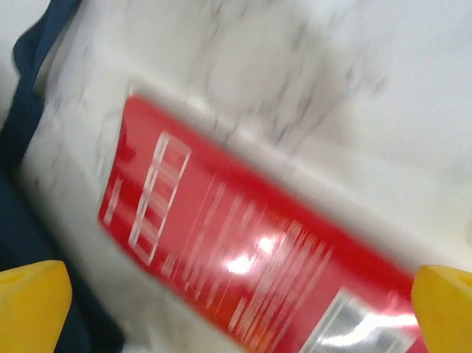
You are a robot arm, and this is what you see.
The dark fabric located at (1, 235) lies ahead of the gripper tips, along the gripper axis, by 93 mm.
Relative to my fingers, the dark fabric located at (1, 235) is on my left.
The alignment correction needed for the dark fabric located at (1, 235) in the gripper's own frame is 143 mm left and 61 mm down.
